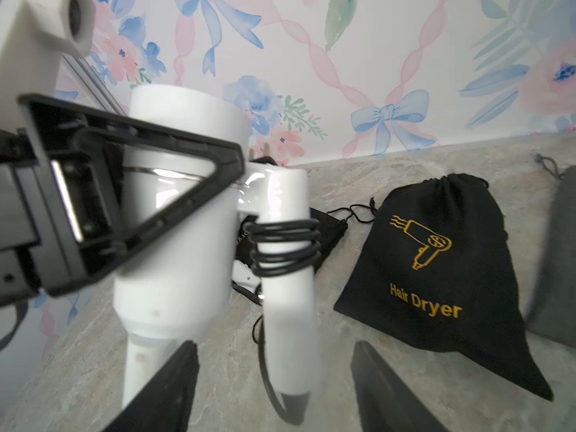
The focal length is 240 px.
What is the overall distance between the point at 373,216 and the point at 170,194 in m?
0.428

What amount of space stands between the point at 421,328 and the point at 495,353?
7.1 centimetres

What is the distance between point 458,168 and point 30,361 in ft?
3.219

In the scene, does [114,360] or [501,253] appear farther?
[114,360]

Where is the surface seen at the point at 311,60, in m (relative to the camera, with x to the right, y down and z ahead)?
(0.045, -0.280, 0.470)

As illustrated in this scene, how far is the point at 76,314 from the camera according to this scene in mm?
574

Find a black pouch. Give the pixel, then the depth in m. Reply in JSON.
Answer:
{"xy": [430, 277], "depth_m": 0.295}

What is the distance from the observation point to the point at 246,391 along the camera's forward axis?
1.117 ft

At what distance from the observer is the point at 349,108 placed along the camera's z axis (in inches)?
20.09

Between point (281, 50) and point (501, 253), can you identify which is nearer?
point (501, 253)

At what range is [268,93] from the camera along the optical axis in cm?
54.8

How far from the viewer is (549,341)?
11.23 inches

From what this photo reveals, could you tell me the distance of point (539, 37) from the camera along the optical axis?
1.210 feet

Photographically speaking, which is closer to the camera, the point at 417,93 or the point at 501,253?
the point at 501,253

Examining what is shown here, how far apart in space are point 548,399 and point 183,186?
1.158ft

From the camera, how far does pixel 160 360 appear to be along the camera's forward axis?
0.121 metres

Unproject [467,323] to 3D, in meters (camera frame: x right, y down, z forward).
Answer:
(0.184, 0.103, 0.257)

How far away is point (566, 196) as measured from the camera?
0.387 metres

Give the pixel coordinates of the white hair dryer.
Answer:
(179, 231)
